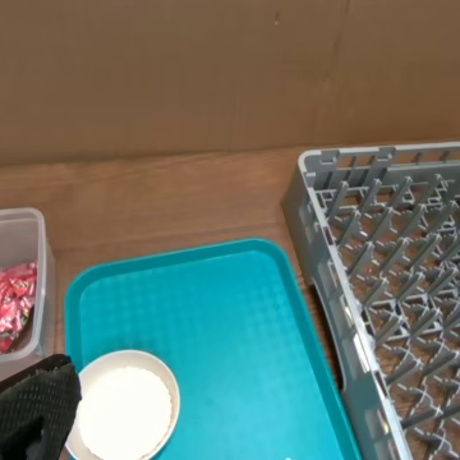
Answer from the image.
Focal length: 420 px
Is the bowl near column 128, row 358 on the gripper's right or left side? Answer in a sentence.
To bring the tool in line with the bowl near column 128, row 358, nudge it left.
Forward distance along the tool axis, fingertips to the bowl near column 128, row 358? No need to be exact. Answer in a sentence.
The approach depth from the fingertips to the bowl near column 128, row 358 is about 29 centimetres.
